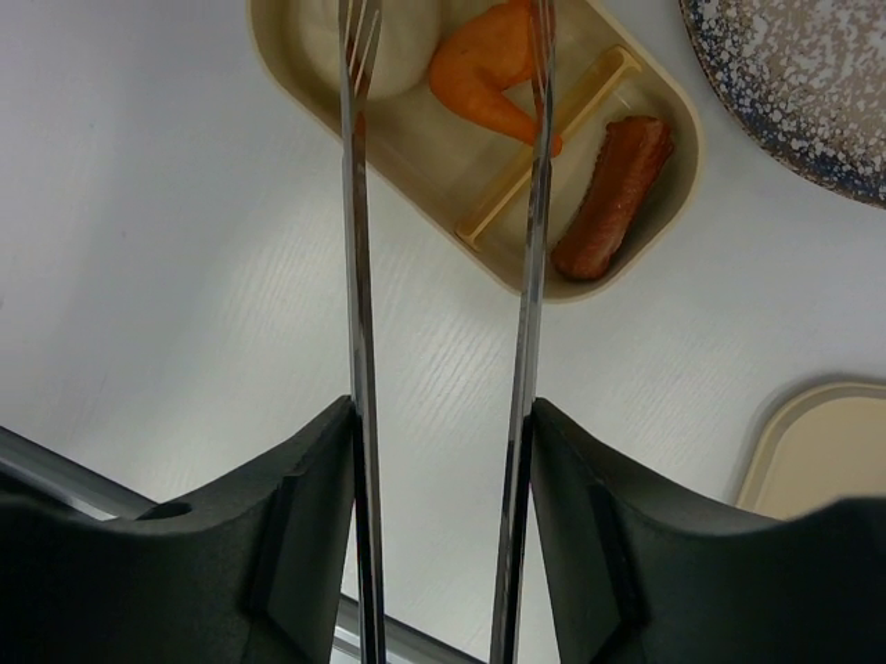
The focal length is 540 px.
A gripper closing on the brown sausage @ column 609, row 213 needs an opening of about 2.5 cm.
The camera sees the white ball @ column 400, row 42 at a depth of 20.9 cm.
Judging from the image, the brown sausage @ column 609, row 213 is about 7.2 cm long.
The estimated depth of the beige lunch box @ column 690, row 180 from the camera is 21.3 cm.
